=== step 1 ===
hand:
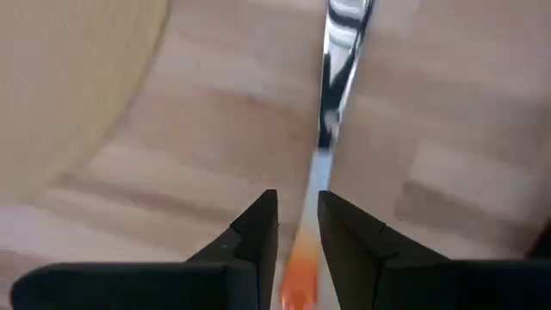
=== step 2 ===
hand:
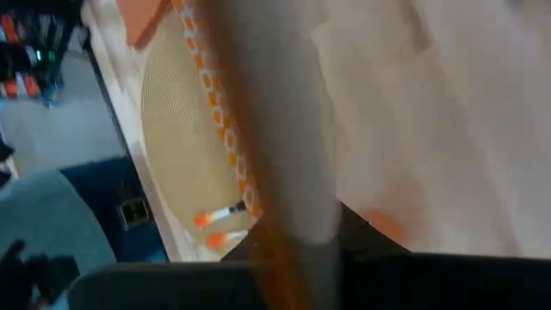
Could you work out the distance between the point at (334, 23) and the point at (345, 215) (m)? roughly 0.22m
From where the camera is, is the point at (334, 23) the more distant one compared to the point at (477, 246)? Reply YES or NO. YES
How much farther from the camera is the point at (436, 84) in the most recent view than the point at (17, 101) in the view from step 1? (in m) 0.06m
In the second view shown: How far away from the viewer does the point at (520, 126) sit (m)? roughly 0.18m
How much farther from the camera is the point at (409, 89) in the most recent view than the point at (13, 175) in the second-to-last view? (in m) 0.06m
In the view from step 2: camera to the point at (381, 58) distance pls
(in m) roughly 0.23m
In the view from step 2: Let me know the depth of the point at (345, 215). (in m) roughly 0.08m
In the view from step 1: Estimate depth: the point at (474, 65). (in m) roughly 0.13m
